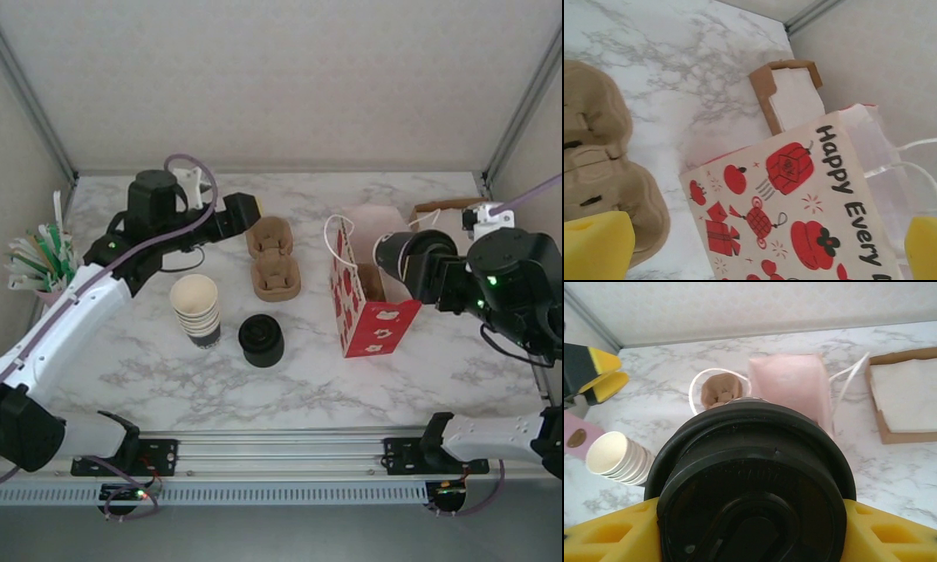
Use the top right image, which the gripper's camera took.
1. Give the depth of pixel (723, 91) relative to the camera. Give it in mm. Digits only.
556
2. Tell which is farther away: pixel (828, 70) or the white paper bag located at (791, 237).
pixel (828, 70)
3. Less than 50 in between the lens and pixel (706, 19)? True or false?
True
